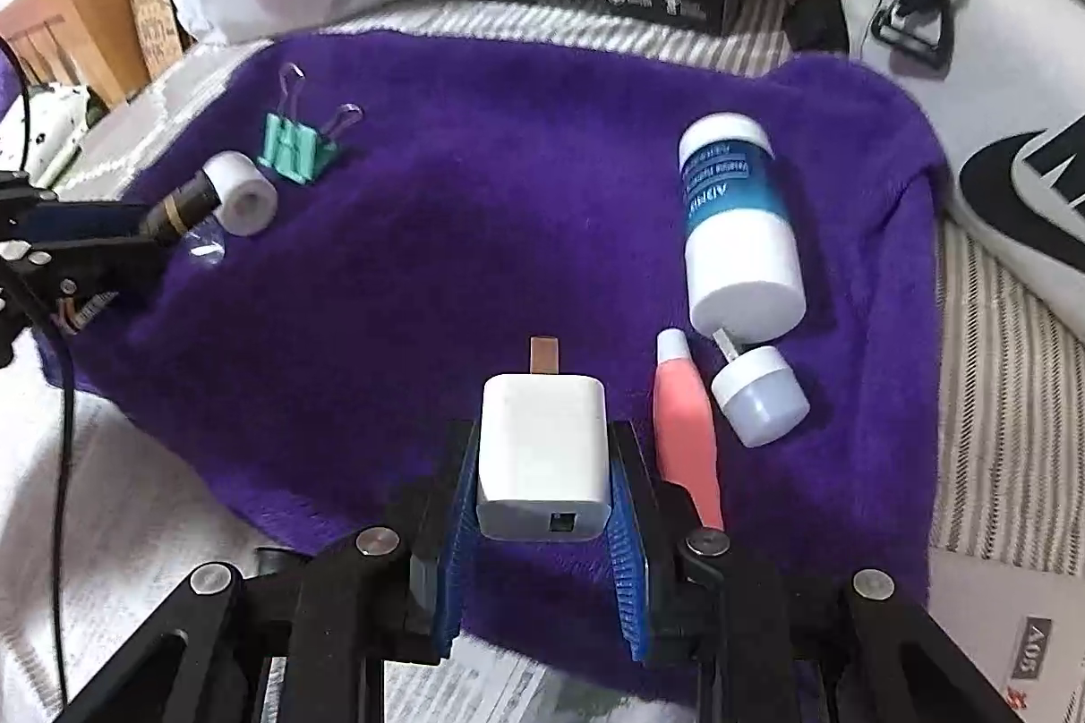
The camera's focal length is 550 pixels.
Suppose a pointer is wrongly resting on the small white cap @ x=761, y=395 instead of the white charger. To fix it, should it slide right or left in the picture? left
In a frame centered on the small white cap @ x=761, y=395 with image x pointing right, is the x coordinate of the white charger positive or negative? negative
If a loop walks image rows from top to bottom, which of the white bottle @ x=738, y=225 or the white charger does it hit first? the white bottle
